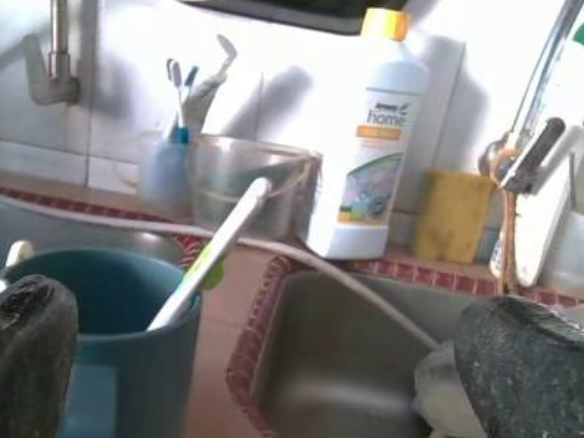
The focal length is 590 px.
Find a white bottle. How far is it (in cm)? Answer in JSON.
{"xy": [347, 229], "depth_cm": 56.9}
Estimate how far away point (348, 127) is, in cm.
53.7
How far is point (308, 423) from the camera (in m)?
0.60
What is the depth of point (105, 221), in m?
0.61
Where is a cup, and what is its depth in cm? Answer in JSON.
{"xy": [127, 283], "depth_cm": 27.7}
